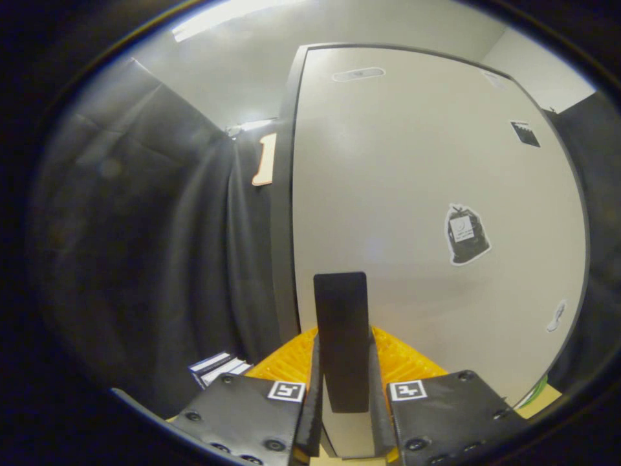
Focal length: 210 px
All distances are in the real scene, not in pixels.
[request] What's the straight distance from the point at (215, 127) over to the point at (233, 177)? Tell me briefly.
[reply] They're about 322mm apart.
[request] Along the viewing direction, how far away is the point at (237, 133)? Tell me briefly.
[reply] Depth: 1053mm.
[request] Which has the larger distance to the camera, the point at (215, 127) or the point at (270, 362)? Tell me briefly.
[reply] The more distant is the point at (215, 127).
[request] Depth reading at the point at (213, 146)? Tell me briefly.
[reply] 848mm.
[request] distance from the point at (207, 127) to the point at (237, 133)? Tell me briefly.
[reply] I get 276mm.
